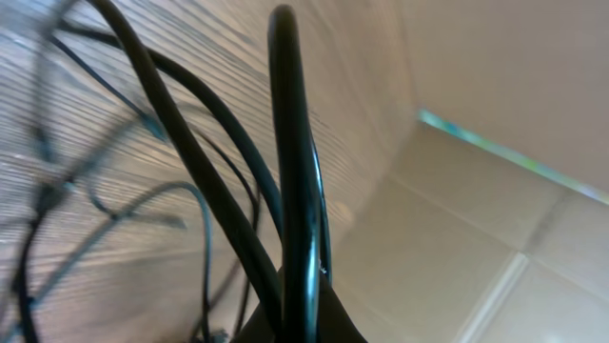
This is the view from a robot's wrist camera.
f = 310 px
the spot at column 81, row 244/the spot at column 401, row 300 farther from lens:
the spot at column 401, row 300
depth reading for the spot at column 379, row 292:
94.9 cm
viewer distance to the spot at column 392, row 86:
72.3 cm
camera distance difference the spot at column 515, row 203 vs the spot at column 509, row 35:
39.9 cm
